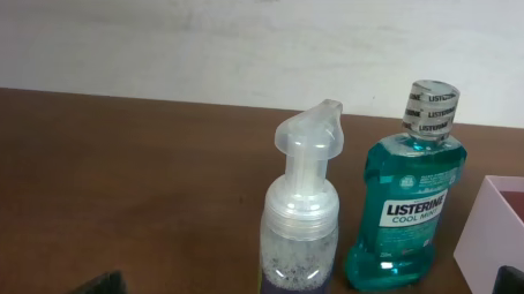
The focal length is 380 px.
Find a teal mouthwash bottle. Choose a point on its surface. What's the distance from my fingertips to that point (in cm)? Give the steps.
Where the fingertips would meet: at (310, 289), depth ~ 9.5 cm
Teal mouthwash bottle: at (417, 157), depth ~ 24.6 cm
Ahead = object depth - fingertip depth = 24.6 - 9.5 = 15.1 cm
Right of the fingertips ~ 6.8 cm
Down from the fingertips ~ -3.3 cm
Distance = sqrt(ahead**2 + right**2 + down**2) = sqrt(15.1**2 + 6.8**2 + (-3.3)**2) = 16.9 cm
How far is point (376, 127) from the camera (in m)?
0.60
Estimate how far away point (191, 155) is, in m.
0.47
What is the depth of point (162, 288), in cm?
29.6
